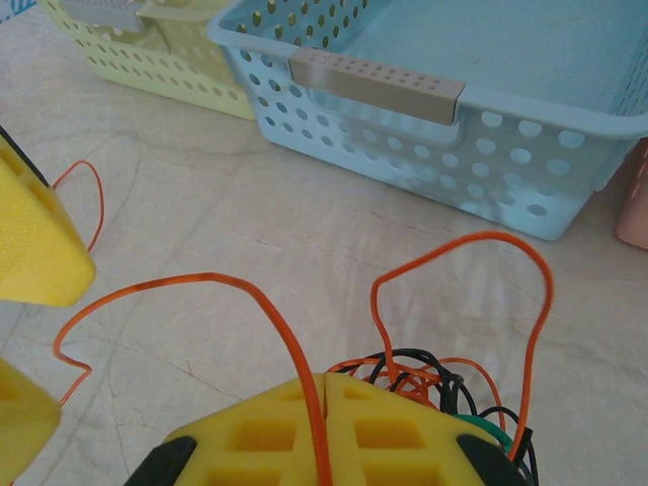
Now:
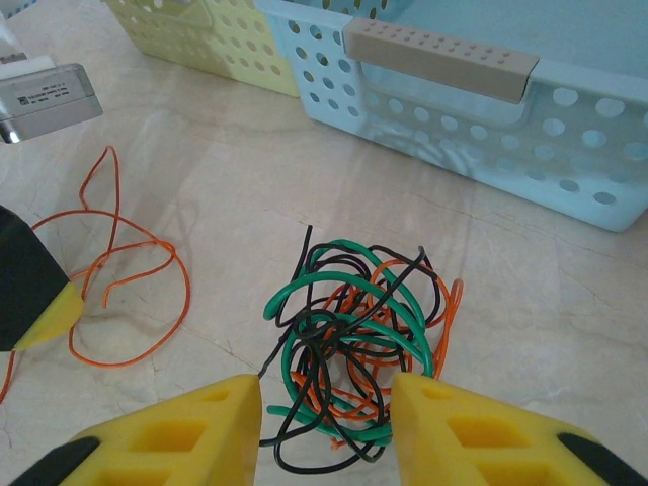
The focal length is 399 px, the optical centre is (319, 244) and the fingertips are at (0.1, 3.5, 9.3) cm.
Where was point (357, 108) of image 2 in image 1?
[310, 131]
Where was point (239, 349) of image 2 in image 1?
[198, 369]
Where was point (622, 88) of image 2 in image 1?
[537, 111]
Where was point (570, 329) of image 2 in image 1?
[513, 334]
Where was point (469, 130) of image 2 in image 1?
[413, 149]
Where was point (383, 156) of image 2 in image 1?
[337, 175]
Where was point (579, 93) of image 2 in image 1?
[503, 116]
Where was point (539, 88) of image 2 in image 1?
[468, 111]
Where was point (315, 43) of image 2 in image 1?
[266, 70]
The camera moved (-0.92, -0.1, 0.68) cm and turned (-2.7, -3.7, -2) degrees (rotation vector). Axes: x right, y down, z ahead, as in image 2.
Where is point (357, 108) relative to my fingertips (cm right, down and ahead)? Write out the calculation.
Same point in image 1: (310, 131)
Lens distortion: small
Without the rotation = (310, 131) rotated by (2.7, 3.7, 2) degrees = (340, 110)
Parallax in x = 340 - 357 = -17 px
Pixels from centre = 340 - 319 = 21 px
Depth = (focal length × move right - pixels from centre × move ahead) / parallax = (399 × (-0.92) - 21 × 0.68) / (-17) = (-367.08 - 14.28) / (-17) = -381.36 / (-17) = 22.4 cm
Right of the camera = (x - centre x) × depth / focal length = (357 - 319) × 22.4 / 399 = 2.1 cm
Down from the camera = (y - centre y) × depth / focal length = (108 - 244) × 22.4 / 399 = -7.6 cm
From the fingertips = (right, down, depth) - fingertips = (2.1, -7.6, 22.4) - (0.1, 3.5, 9.3) = (2.0, -11.1, 13.1) cm
Between the fingers? no
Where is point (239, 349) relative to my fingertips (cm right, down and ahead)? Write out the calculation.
Same point in image 1: (198, 369)
Lens distortion: small
Without the rotation = (198, 369) rotated by (2.7, 3.7, 2) degrees = (223, 343)
Parallax in x = 223 - 239 = -16 px
Pixels from centre = 223 - 319 = -96 px
Depth = (focal length × move right - pixels from centre × move ahead) / parallax = (399 × (-0.92) - (-96) × 0.68) / (-16) = (-367.08 - (-65.28)) / (-16) = -301.8 / (-16) = 18.9 cm
Right of the camera = (x - centre x) × depth / focal length = (239 - 319) × 18.9 / 399 = -3.8 cm
Down from the camera = (y - centre y) × depth / focal length = (349 - 244) × 18.9 / 399 = 5.0 cm
From the fingertips = (right, down, depth) - fingertips = (-3.8, 5.0, 18.9) - (0.1, 3.5, 9.3) = (-3.9, 1.5, 9.6) cm
Between the fingers? no
